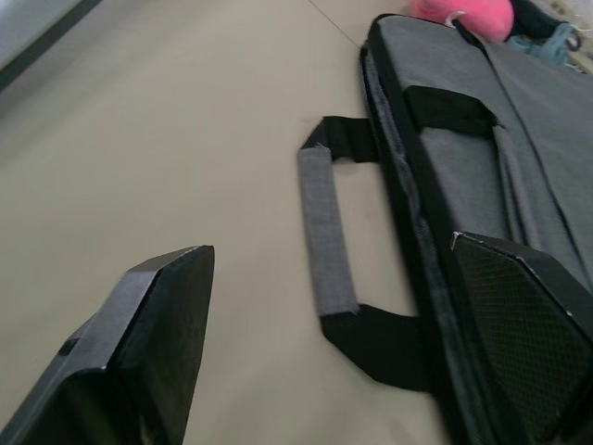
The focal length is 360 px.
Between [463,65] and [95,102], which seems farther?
[463,65]

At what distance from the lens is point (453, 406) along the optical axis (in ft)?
0.465

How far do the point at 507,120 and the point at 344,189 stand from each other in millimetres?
118

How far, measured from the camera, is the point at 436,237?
0.559 ft

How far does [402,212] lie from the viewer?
19.1cm

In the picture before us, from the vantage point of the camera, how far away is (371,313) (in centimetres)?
16.7

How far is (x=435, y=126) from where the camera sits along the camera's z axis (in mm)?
208

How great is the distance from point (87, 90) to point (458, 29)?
0.886ft

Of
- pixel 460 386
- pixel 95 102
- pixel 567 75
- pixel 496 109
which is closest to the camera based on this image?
pixel 460 386

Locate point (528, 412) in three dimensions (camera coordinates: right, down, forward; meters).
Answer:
(0.044, 0.037, 0.069)

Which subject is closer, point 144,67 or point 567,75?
point 144,67

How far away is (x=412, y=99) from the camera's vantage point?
8.39 inches

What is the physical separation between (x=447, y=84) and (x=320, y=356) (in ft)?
0.612

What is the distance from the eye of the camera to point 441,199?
17.8 cm

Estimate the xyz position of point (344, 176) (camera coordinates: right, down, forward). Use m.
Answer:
(0.027, -0.024, 0.217)

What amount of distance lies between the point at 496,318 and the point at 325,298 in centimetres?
9.4

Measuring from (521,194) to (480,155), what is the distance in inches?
1.29

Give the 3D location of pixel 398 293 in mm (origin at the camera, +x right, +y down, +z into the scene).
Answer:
(50, 38, 182)

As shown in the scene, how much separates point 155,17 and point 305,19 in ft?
0.416

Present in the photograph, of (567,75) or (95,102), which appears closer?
(95,102)

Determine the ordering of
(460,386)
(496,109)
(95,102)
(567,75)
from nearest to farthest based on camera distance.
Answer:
1. (460,386)
2. (95,102)
3. (496,109)
4. (567,75)

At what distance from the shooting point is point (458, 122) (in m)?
0.214

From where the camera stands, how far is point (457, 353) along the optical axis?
5.80 inches
